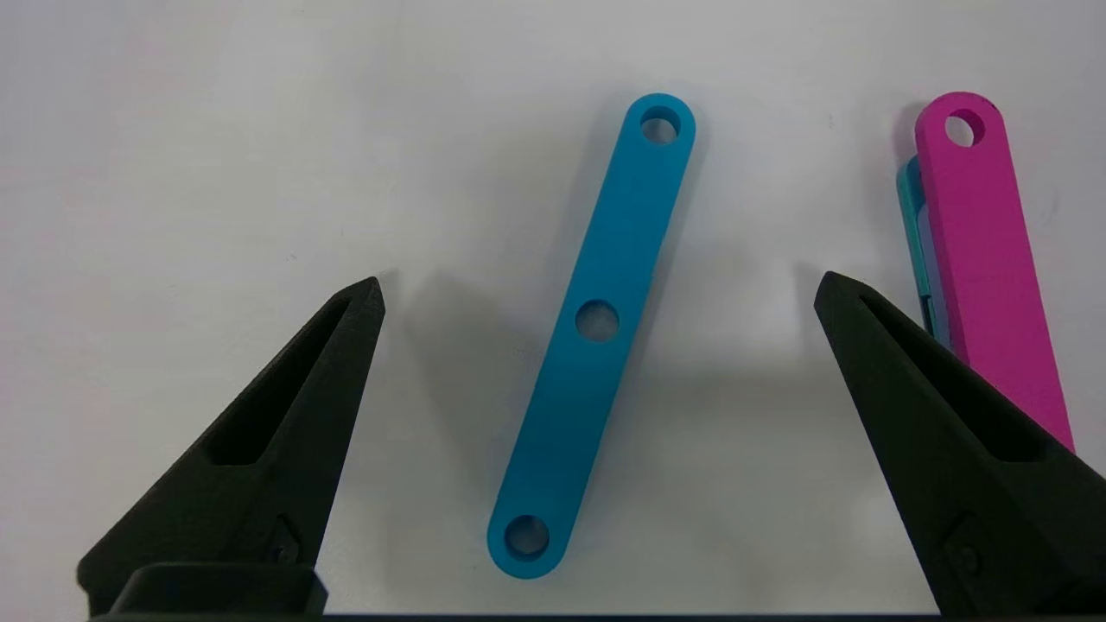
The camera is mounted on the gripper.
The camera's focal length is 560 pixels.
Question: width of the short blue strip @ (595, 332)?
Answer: around 1.8cm

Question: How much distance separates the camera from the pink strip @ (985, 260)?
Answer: around 12.9cm

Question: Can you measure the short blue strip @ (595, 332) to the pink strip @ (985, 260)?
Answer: around 9.2cm

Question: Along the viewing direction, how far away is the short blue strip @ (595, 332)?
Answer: around 13.6cm

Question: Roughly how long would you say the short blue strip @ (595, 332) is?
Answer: around 11.9cm

